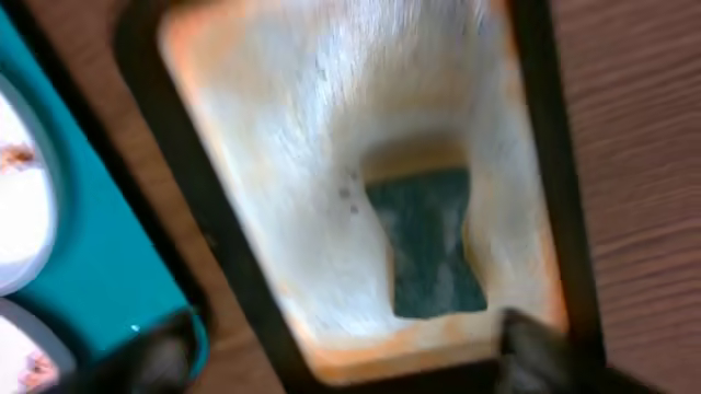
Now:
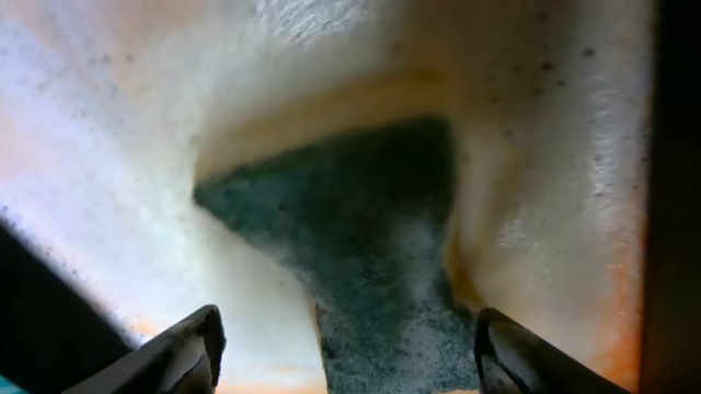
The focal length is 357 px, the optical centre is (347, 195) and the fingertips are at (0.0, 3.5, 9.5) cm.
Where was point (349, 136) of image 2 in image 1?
[426, 172]
